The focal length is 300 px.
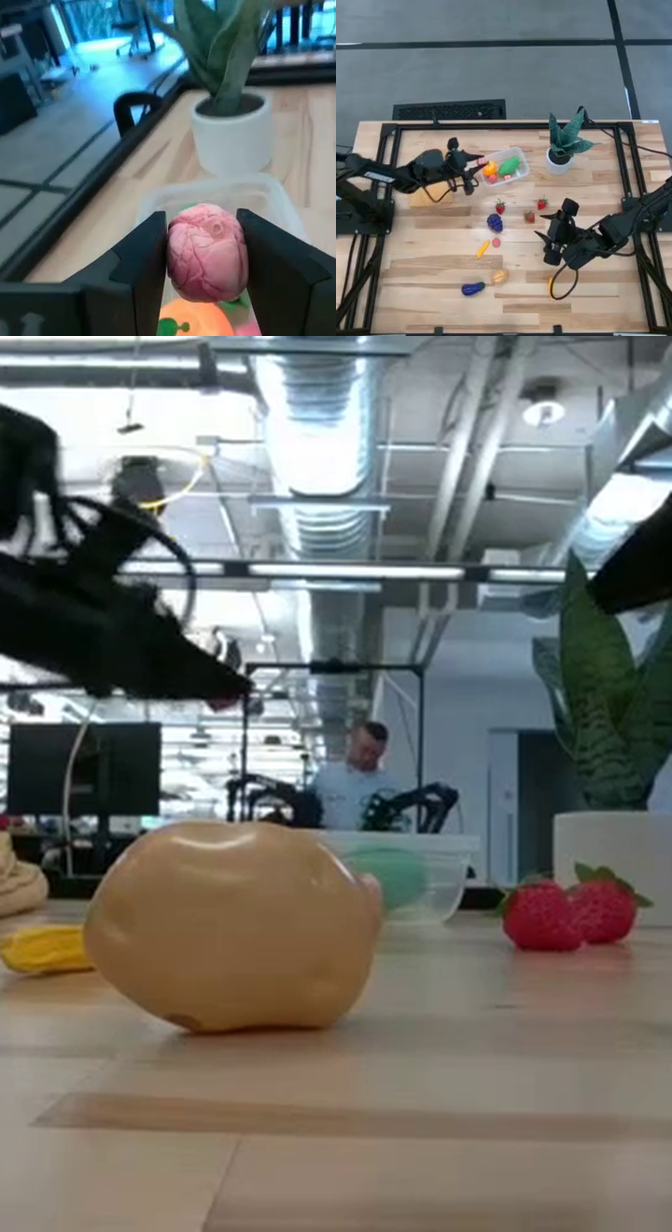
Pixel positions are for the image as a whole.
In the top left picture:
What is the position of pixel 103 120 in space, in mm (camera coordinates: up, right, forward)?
(437, -590, 2768)

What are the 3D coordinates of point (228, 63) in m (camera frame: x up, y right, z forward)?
(0.101, 0.059, 0.294)

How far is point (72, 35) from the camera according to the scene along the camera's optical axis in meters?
4.618

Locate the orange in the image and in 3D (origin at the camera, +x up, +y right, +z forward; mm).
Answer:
(191, 320), at (-88, 14, 172)

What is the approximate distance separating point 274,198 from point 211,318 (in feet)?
0.364

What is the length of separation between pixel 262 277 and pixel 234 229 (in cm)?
1.6

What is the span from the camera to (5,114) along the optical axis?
2977 mm

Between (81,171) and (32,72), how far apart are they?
201.7 centimetres

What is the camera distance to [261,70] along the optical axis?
1.954ft

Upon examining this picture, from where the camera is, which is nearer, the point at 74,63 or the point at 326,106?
the point at 326,106

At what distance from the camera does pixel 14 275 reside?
0.277 meters

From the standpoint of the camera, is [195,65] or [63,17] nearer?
[195,65]

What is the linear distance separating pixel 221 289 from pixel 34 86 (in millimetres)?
3880

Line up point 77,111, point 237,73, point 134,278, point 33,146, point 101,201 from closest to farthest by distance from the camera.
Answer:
point 134,278
point 237,73
point 101,201
point 33,146
point 77,111

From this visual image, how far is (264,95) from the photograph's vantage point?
350 mm

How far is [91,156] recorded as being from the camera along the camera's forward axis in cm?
222.0

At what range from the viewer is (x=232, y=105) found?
33.6cm

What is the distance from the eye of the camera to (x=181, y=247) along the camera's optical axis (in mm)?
87
